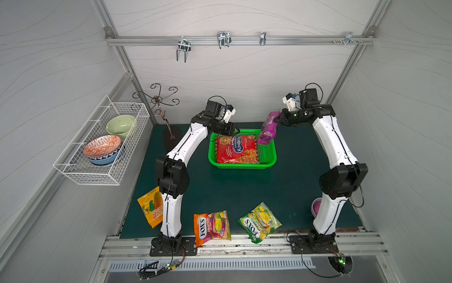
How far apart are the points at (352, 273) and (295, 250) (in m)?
0.23
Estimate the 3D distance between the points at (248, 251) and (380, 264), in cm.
54.6
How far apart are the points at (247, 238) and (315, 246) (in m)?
0.28
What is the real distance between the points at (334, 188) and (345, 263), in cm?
45.3
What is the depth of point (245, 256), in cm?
72.8
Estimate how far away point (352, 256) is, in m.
0.73
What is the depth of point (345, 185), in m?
0.53
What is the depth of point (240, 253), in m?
0.74
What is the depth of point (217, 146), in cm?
101.7
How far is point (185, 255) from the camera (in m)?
0.72
